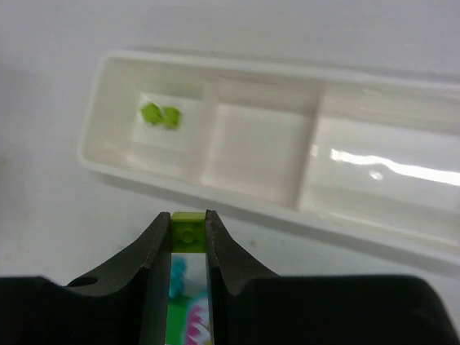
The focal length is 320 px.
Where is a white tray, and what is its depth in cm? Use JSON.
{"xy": [319, 148], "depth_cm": 25.5}
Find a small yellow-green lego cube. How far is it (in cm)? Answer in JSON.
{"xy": [188, 227], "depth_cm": 13.5}
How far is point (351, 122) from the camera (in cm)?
24.9
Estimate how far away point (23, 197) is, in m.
0.355
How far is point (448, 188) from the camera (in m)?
0.225
